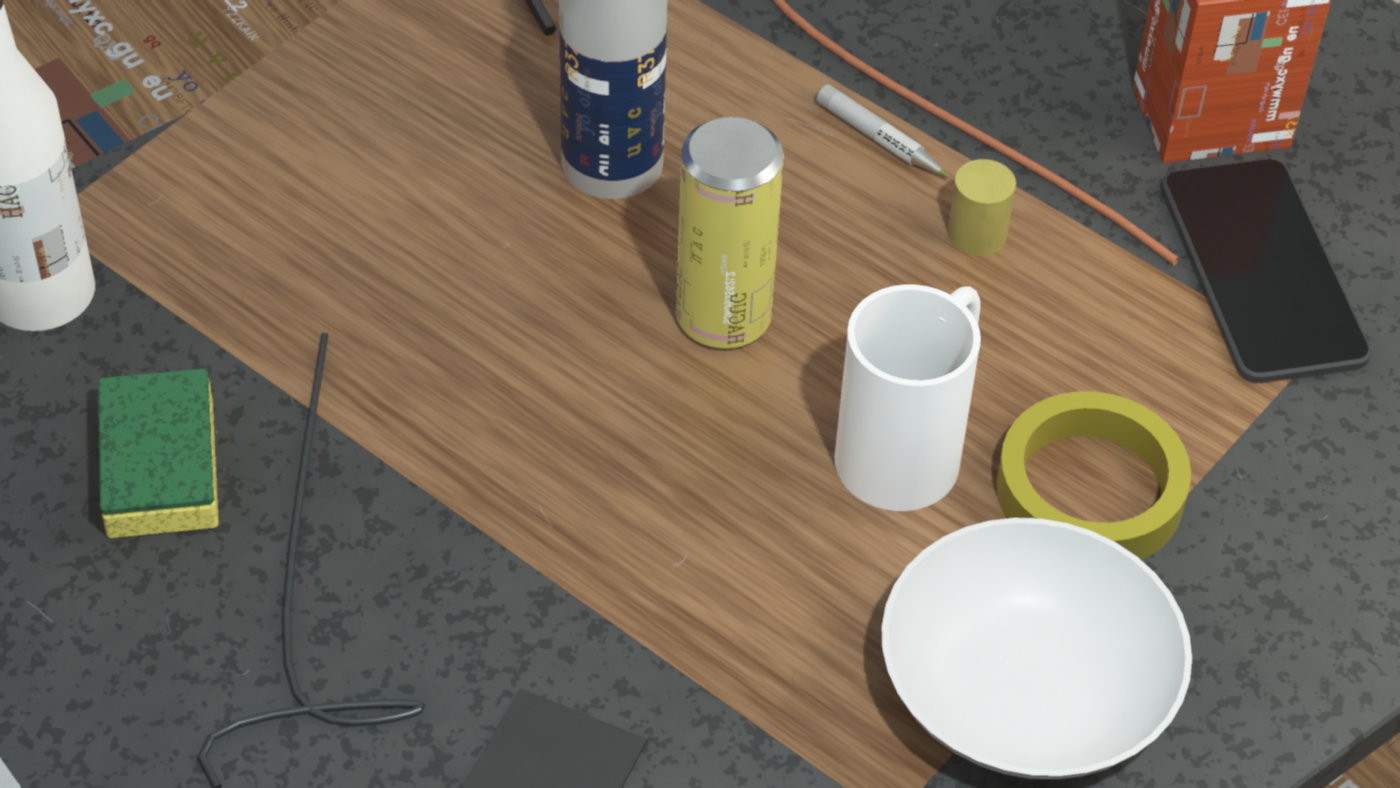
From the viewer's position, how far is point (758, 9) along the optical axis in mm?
1700

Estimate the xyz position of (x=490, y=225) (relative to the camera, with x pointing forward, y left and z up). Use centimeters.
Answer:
(158.0, 11.9, 9.6)

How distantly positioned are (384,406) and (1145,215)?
0.453 meters

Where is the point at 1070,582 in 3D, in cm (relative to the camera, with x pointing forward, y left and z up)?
(141.4, -18.9, -9.6)

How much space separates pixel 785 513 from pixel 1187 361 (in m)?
0.249

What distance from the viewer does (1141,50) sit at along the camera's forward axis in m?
1.638

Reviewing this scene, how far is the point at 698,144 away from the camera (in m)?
1.439

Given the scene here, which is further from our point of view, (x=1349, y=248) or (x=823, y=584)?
(x=1349, y=248)

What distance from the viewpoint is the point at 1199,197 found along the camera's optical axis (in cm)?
159.8

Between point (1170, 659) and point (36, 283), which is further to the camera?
point (36, 283)

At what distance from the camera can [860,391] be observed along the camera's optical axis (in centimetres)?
140.3

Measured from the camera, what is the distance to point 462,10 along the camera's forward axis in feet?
5.551

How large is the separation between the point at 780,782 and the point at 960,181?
0.382m

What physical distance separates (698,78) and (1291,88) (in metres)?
0.347

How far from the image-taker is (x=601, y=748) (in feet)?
4.460

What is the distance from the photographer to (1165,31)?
1.590 meters

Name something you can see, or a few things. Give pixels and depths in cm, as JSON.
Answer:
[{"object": "phone", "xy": [1265, 271], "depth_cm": 156.3}, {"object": "mug", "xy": [902, 418], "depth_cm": 140.0}]

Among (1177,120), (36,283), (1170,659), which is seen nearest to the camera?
(1170,659)
